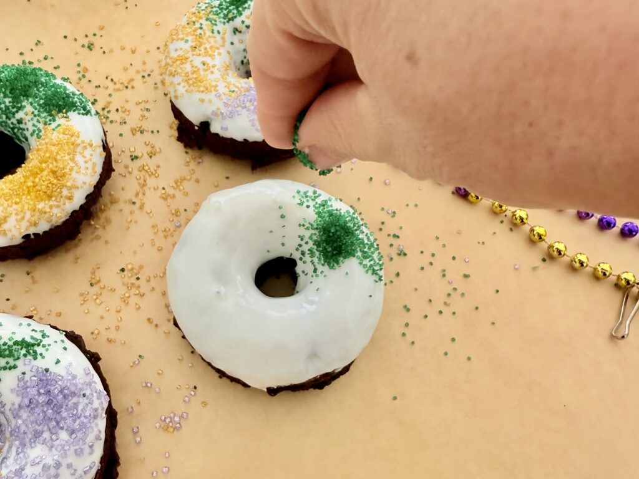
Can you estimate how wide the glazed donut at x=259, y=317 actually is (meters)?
0.073 m.
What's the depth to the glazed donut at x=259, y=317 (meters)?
0.276 m.
